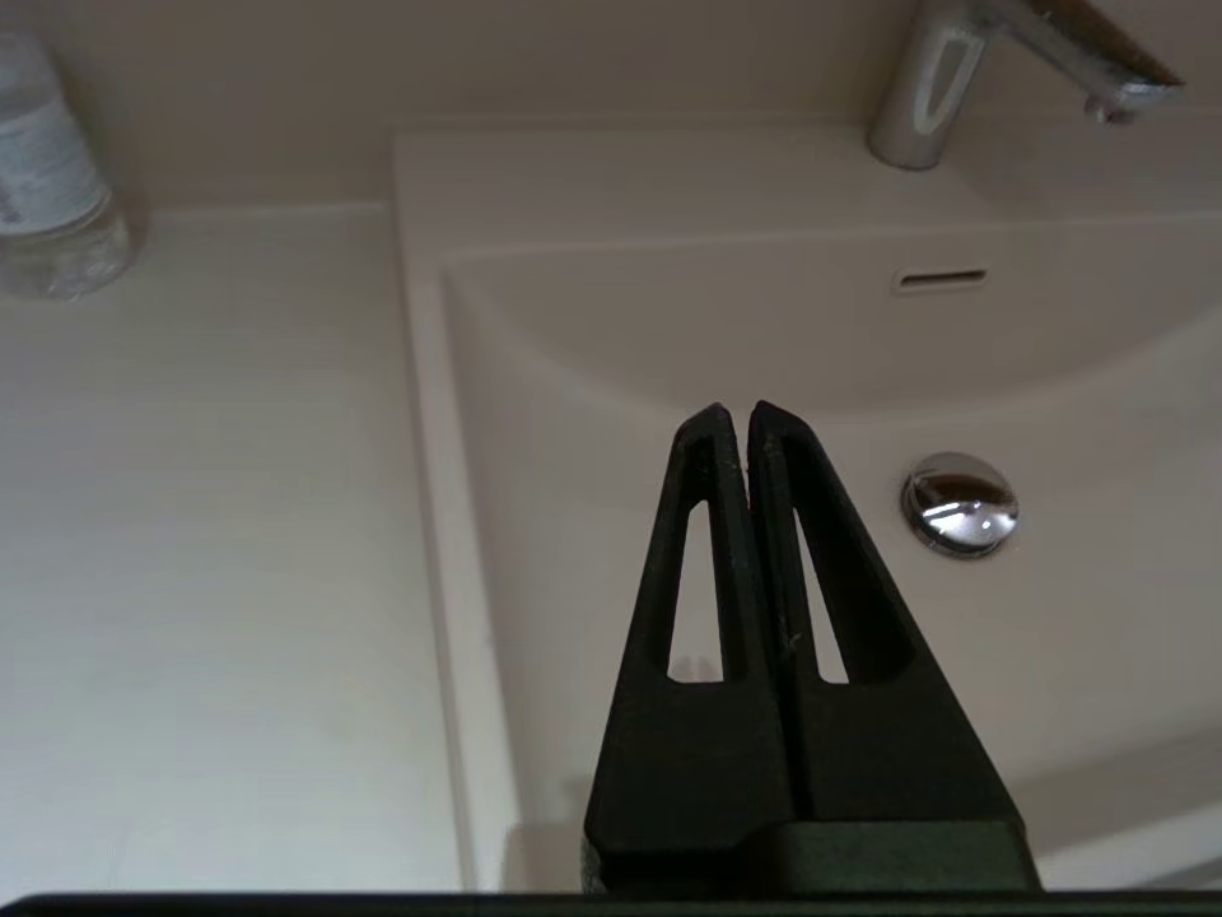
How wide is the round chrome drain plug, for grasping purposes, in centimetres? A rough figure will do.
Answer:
Roughly 7 centimeters
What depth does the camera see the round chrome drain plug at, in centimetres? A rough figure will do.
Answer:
Roughly 50 centimeters
